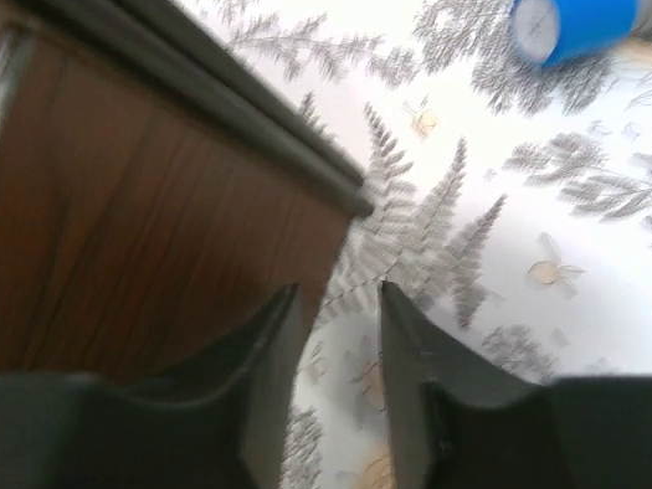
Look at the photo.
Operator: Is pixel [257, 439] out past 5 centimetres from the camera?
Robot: yes
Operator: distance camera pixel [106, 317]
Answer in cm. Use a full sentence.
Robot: Pixel [106, 317] is at a depth of 10.2 centimetres.
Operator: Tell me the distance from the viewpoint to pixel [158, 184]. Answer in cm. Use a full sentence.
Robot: From the lens, pixel [158, 184] is about 10.3 centimetres away.
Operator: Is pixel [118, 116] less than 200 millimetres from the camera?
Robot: yes
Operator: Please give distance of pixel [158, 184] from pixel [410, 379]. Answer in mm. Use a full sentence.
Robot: The distance separating pixel [158, 184] and pixel [410, 379] is roughly 64 millimetres.
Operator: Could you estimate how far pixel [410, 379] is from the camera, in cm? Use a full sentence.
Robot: Pixel [410, 379] has a depth from the camera of 7.7 centimetres.
